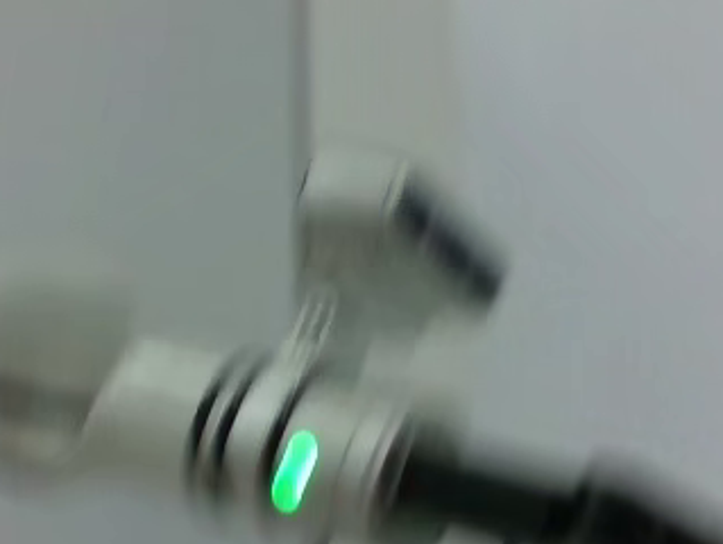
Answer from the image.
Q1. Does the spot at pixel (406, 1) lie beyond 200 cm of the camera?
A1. Nope

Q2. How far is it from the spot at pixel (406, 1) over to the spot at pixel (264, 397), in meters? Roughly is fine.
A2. 0.85

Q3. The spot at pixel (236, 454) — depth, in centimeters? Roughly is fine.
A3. 45

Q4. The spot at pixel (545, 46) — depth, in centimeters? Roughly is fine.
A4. 98

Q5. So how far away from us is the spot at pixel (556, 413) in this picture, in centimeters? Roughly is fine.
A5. 97

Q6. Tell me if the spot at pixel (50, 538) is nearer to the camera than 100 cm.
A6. Nope

